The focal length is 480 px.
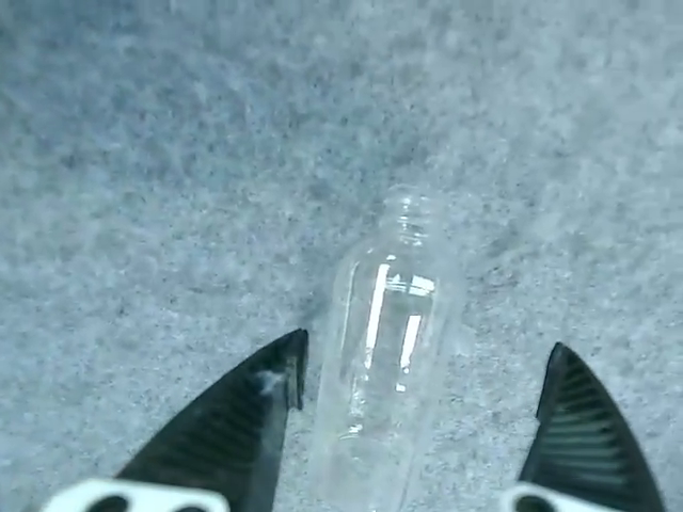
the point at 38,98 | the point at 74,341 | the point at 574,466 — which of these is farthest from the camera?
the point at 74,341

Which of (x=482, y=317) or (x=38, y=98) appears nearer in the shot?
(x=38, y=98)

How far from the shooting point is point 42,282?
16.9cm

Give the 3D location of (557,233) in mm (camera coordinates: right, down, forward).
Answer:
(73, -8, 173)

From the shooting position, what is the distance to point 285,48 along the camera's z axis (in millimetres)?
147

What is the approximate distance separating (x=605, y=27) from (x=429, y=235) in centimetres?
8.5

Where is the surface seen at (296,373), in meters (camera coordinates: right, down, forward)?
(-0.013, 0.027, 0.110)

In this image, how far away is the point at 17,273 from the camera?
167mm

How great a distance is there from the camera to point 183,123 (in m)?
0.15

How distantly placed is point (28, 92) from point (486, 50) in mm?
142

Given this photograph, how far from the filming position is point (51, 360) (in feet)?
0.59

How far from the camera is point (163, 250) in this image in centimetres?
16.7

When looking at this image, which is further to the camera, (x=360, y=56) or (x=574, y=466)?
(x=360, y=56)

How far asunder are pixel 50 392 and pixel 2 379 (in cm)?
1.8

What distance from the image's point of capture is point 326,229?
0.17 meters

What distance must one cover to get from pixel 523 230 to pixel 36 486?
0.724ft

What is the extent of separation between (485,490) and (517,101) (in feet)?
0.53

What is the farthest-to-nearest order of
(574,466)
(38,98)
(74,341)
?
(74,341)
(38,98)
(574,466)

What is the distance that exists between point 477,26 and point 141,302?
5.74 inches

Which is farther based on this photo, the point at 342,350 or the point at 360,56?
the point at 342,350

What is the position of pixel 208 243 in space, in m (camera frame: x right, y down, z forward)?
(-0.050, -0.004, 0.167)

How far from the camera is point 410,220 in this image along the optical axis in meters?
0.17

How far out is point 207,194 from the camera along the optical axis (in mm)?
161
